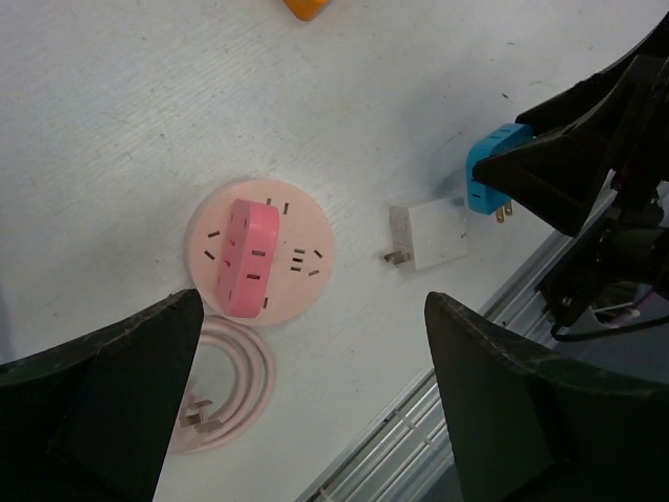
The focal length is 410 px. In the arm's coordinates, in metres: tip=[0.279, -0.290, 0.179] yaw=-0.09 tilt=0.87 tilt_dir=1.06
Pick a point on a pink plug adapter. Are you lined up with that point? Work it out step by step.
Pink plug adapter: pixel (249, 245)
Spot straight below the gripper: (256, 272)
Error right in the picture: about -0.003 m
Error up in the picture: about 0.014 m
Picture right, in the arm's axes = (cos(yaw), sin(yaw)) = (cos(-0.09), sin(-0.09)) = (0.996, -0.090)
Picture up, in the arm's axes = (-sin(yaw), cos(yaw)) = (0.090, 0.996)
Move = error right * picture right + error up * picture up = -0.003 * (0.996, -0.090) + 0.014 * (0.090, 0.996) = (-0.002, 0.014) m
Target = tip + move = (0.279, -0.290) + (-0.002, 0.014) = (0.277, -0.276) m
Length of the move = sqrt((-0.002)^2 + 0.014^2) = 0.014 m
Lined up (within 0.02 m)? 0.014 < 0.02, so yes
